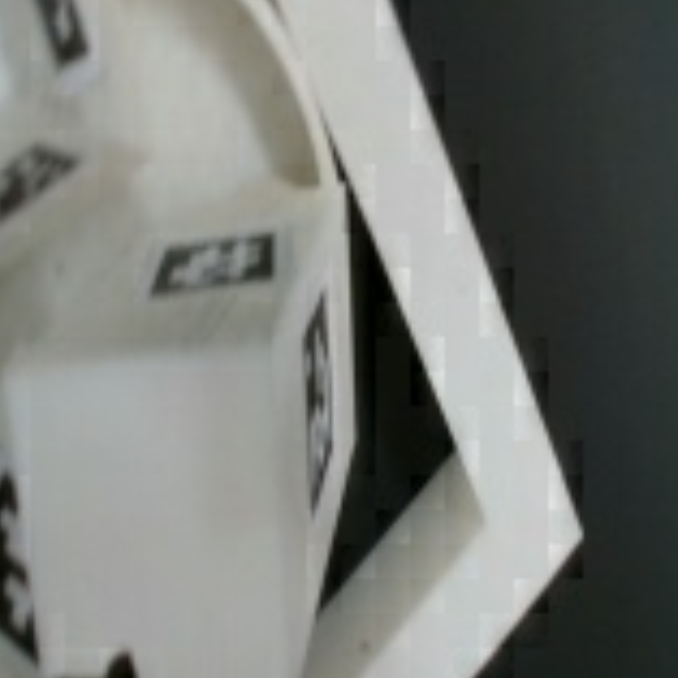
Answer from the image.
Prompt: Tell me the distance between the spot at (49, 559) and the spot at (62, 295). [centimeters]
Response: approx. 9.0 centimeters

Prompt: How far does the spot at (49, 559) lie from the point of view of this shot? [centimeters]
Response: approx. 9.8 centimeters

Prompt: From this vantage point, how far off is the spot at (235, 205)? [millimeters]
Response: approx. 160 millimeters

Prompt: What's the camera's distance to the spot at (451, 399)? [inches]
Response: approx. 6.7 inches

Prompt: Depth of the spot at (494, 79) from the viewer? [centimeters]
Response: approx. 18.8 centimeters

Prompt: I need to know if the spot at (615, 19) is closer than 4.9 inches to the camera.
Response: nope

